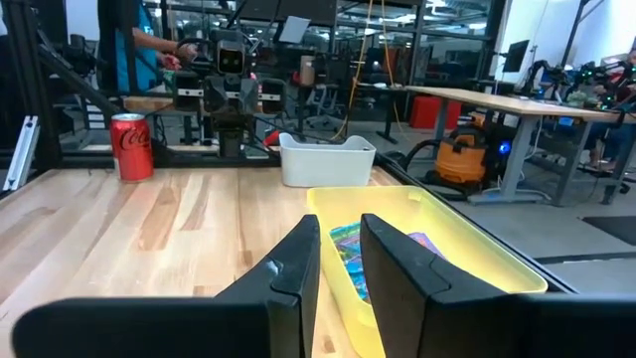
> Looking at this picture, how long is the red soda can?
about 0.13 m
